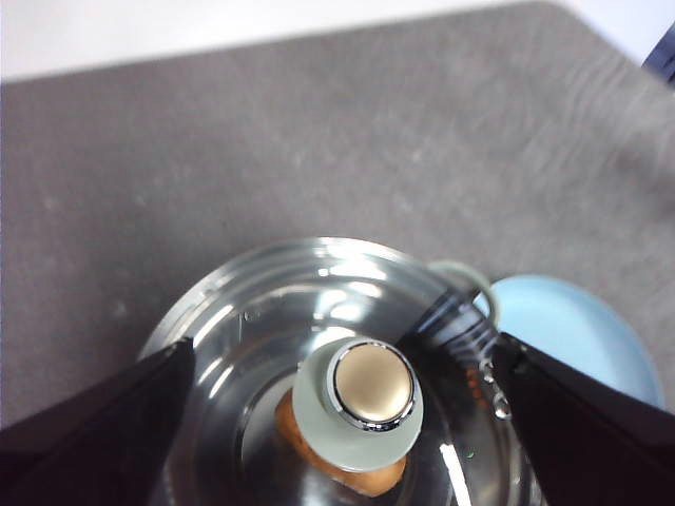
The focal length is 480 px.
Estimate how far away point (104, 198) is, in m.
0.50
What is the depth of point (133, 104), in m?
0.58
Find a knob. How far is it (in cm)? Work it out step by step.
Pixel: (359, 406)
Opposite edges: (358, 338), (358, 471)
Size in the image = 471 − 338 = 133 px
Physical size ≈ 6.3 cm
Depth = focal length × physical size / size in the image = 480 × 6.3 / 133 = 22.7 cm
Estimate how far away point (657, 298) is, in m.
0.56
